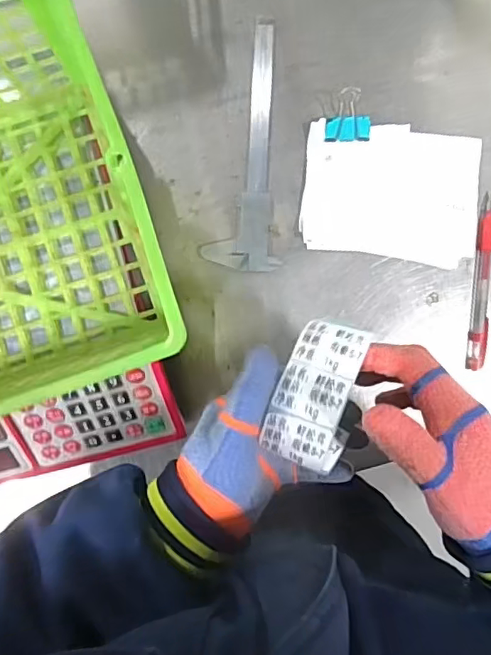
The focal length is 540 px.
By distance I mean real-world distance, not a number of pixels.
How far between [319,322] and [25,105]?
0.840 ft

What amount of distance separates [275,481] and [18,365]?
20.1 cm

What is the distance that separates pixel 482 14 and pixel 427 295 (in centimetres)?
25.7

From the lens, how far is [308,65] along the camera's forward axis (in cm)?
49.7

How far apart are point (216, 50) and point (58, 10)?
0.231m

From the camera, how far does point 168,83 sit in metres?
0.507

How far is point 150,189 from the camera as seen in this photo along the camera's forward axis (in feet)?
1.648

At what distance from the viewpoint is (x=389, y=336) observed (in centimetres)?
49.6

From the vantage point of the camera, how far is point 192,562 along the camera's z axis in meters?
0.284

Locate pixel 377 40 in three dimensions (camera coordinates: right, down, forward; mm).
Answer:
(120, -258, 496)

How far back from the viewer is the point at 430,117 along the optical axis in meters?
0.491

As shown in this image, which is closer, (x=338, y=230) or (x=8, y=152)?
(x=8, y=152)

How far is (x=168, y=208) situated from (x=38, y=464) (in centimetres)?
25.1

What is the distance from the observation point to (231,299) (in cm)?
50.1

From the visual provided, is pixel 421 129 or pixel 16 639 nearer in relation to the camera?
pixel 16 639

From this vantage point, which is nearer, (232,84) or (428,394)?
(428,394)

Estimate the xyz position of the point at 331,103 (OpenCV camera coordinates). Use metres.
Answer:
(0.078, -0.201, 0.495)

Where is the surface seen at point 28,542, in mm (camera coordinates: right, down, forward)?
(-116, 116, 291)

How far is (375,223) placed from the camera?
49.7cm

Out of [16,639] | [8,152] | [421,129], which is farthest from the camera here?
[421,129]

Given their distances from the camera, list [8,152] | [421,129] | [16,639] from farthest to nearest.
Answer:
[421,129]
[8,152]
[16,639]

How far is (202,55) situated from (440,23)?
8.67 inches

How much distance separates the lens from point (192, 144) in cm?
50.5
